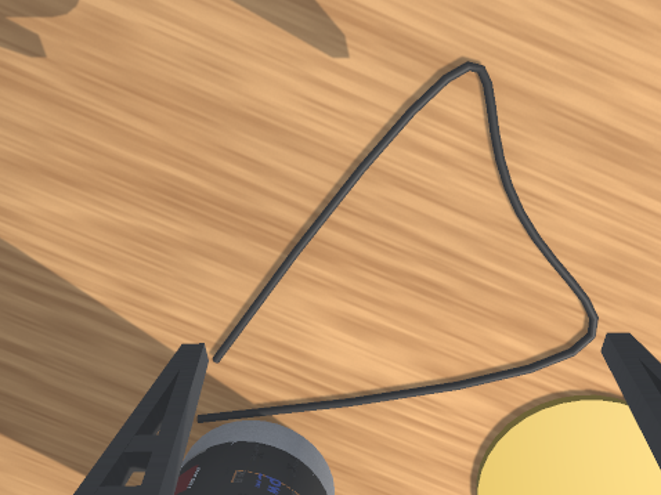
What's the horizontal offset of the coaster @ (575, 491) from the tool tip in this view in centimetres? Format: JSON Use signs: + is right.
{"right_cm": 8.1}
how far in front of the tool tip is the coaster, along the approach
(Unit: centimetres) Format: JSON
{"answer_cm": 4.2}
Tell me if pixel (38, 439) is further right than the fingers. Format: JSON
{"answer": false}
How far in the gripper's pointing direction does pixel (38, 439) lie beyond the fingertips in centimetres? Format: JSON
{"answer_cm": 6.3}
